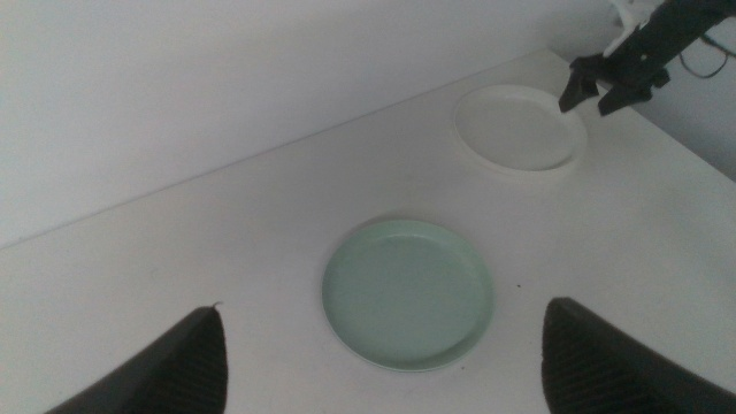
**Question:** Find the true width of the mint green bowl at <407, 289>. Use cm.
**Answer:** 18.7 cm

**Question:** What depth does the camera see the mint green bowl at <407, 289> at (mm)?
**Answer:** 587 mm

